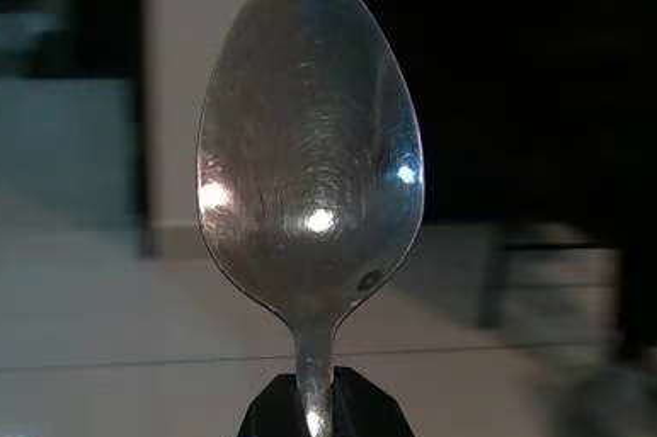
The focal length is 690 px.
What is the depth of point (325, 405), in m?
0.096
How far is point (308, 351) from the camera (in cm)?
10.7
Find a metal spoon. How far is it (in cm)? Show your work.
Location: (310, 143)
Edge pixels: (201, 232), (417, 232)
Size in pixels = 417 − 201 = 216 px
True size ≈ 3.7 cm
Distance = focal length × true size / size in pixels = 690 × 3.7 / 216 = 11.8 cm
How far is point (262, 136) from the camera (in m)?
0.118
